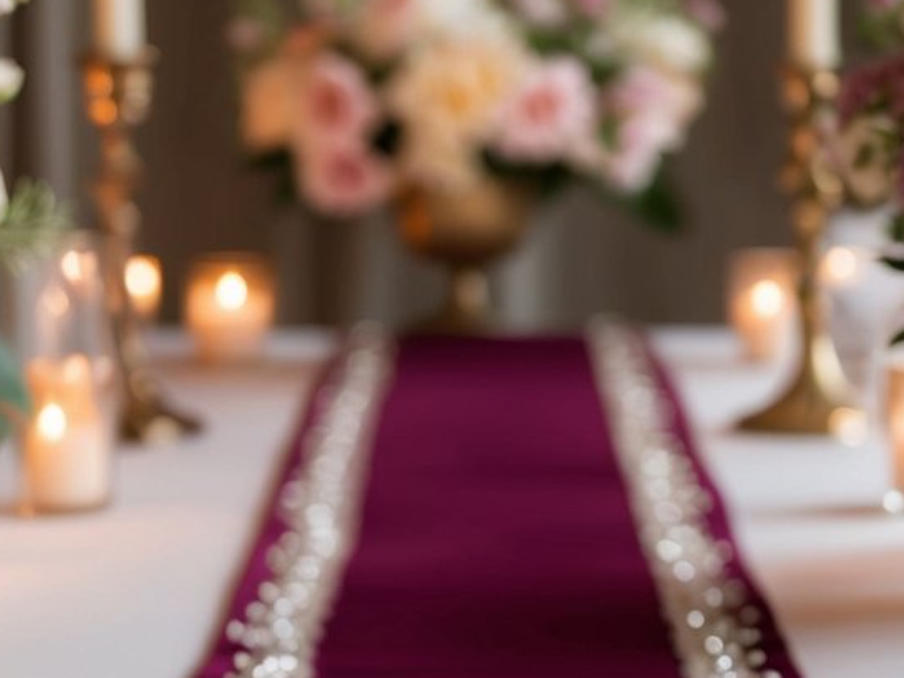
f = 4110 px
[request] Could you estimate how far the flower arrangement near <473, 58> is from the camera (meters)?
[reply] 3.450 m
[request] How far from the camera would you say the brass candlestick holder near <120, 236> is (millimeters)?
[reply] 3045 mm
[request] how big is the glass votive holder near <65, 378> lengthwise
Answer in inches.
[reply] 7.2 in
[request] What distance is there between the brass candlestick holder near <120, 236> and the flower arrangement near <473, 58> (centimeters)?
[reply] 51.5 cm
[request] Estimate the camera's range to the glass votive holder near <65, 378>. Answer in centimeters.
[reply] 274.3 cm
